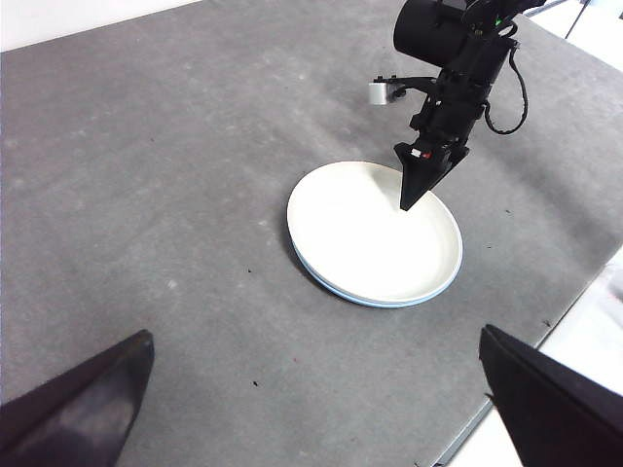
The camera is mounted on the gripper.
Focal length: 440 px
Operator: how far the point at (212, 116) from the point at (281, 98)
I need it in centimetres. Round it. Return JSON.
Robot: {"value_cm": 11}
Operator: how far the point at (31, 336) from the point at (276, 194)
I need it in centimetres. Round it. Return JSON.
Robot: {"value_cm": 29}
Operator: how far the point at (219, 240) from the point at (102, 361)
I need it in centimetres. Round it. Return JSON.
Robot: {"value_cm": 40}
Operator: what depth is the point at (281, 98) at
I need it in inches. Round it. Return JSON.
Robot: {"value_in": 26}
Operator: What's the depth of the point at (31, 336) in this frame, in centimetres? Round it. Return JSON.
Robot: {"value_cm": 41}
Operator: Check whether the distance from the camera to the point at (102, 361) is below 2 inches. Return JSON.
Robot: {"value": false}
